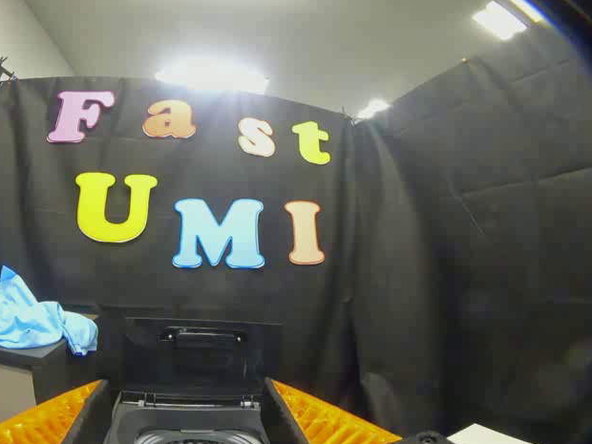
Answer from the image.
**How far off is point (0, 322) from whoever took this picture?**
25.0 centimeters.

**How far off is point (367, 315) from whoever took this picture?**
115.5 centimeters.

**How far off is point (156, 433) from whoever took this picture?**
45.8 centimeters.

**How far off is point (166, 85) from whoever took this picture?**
127.8 centimeters.

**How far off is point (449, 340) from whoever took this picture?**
90.7 centimeters.

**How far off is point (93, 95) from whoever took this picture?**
108.2 centimeters.

